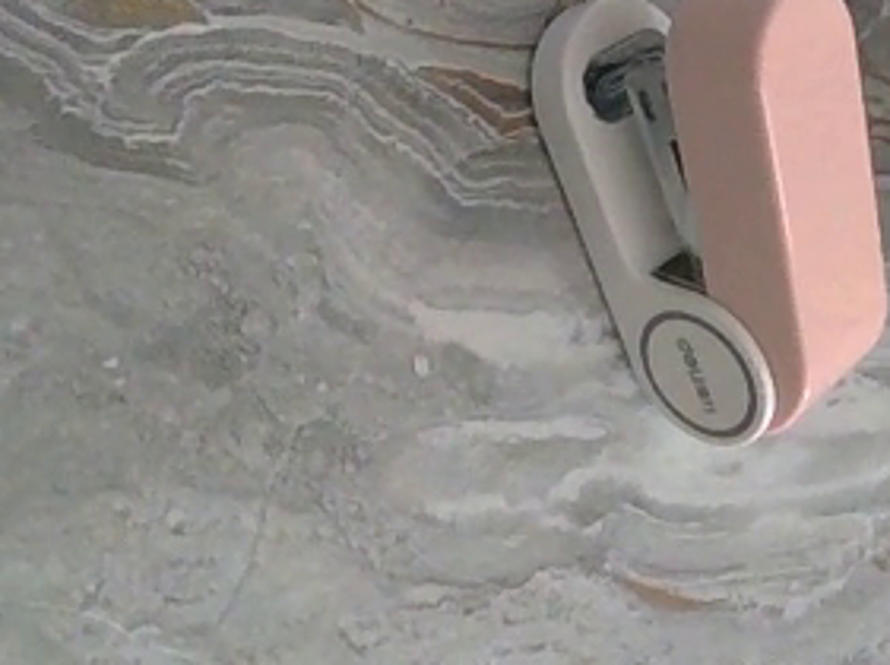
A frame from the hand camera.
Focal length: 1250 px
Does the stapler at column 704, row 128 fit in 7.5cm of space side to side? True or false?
true
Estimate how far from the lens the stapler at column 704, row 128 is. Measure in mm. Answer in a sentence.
The depth of the stapler at column 704, row 128 is 159mm.
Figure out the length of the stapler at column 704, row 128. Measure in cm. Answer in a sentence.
The span of the stapler at column 704, row 128 along its longest direction is 6.2cm.
